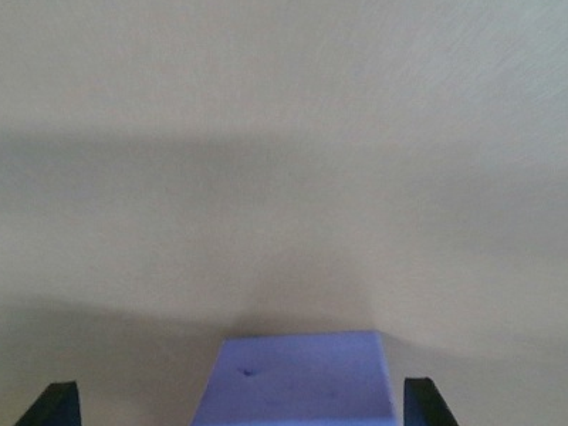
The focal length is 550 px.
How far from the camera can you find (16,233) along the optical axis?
8.58 inches

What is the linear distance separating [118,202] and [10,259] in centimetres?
5.2

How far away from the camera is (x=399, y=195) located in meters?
0.203

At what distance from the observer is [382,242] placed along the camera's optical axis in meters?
0.206

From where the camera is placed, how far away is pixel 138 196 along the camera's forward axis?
210mm

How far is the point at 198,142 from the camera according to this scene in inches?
8.02

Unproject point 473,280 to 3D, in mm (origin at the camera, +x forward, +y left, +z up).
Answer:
(208, -71, -25)

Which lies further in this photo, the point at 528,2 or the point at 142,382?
the point at 142,382

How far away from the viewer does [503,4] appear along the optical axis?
0.187 m

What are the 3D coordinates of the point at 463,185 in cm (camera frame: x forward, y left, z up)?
(20.1, -6.5, 1.0)

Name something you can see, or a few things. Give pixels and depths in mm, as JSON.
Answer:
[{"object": "purple cube", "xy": [296, 422], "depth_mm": 154}]

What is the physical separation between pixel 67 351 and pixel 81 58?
4.63 inches

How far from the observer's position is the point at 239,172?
205 millimetres

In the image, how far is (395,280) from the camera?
0.687 feet

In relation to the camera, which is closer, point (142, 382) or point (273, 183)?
point (273, 183)

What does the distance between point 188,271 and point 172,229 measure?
0.018 meters

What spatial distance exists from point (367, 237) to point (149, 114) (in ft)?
0.306
